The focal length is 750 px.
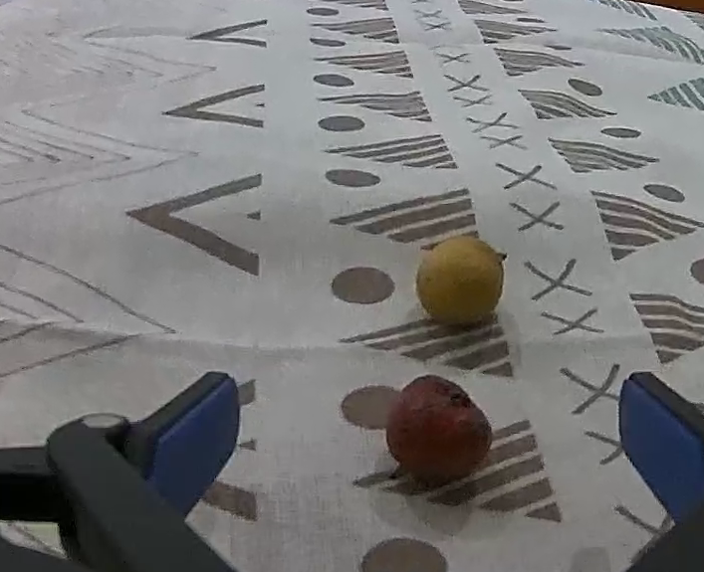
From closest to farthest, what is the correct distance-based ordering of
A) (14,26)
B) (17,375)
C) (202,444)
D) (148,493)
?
(148,493) < (202,444) < (17,375) < (14,26)

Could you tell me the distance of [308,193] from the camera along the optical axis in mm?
247

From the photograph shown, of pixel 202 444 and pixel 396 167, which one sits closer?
pixel 202 444

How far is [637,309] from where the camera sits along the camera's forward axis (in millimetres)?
226

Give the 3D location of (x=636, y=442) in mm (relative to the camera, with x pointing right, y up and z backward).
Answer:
(52, -30, -128)

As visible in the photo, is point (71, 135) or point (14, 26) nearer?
point (71, 135)

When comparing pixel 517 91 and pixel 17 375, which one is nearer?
pixel 17 375

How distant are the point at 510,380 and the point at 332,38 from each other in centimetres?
23.8

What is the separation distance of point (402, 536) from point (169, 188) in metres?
0.144

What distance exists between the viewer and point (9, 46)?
34.4cm

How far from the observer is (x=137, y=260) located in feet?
0.723

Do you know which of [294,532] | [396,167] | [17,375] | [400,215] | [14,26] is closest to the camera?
[294,532]

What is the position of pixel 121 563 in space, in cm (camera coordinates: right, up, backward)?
(-2.4, -2.9, -7.1)

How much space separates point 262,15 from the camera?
392 millimetres

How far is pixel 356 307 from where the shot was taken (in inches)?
8.65

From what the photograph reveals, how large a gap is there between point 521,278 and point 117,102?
7.40 inches

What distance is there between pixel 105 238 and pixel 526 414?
13.8 cm

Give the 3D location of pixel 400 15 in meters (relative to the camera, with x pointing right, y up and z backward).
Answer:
(0.026, 0.156, -0.407)

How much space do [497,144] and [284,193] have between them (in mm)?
93

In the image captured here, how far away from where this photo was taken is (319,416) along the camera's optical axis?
0.188 metres

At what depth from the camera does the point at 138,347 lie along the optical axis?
7.74 inches

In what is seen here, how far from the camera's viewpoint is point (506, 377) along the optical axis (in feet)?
0.665

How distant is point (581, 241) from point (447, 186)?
0.051 metres
